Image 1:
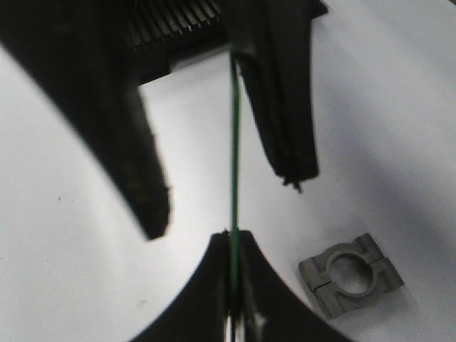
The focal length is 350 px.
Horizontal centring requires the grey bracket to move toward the left.
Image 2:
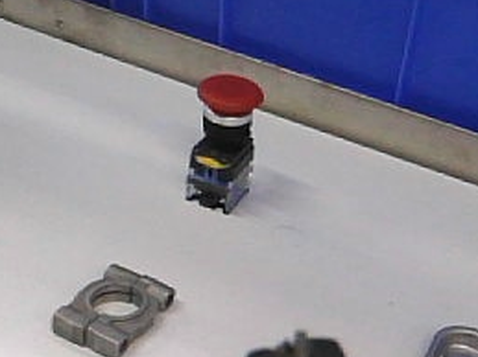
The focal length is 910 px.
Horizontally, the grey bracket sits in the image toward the left.
